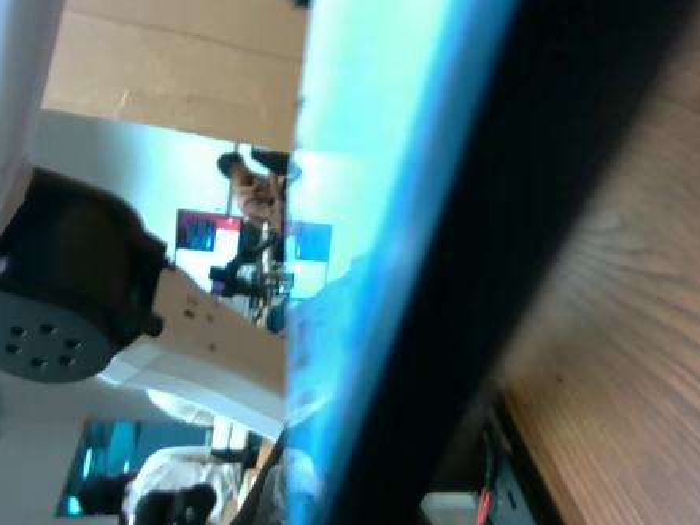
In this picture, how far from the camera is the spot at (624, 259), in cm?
35.6
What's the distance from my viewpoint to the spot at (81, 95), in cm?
76.3
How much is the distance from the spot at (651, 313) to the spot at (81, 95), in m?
0.789
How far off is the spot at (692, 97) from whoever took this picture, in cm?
31.5
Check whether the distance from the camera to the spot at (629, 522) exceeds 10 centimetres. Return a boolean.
true
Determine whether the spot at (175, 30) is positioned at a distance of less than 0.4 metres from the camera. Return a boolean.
false
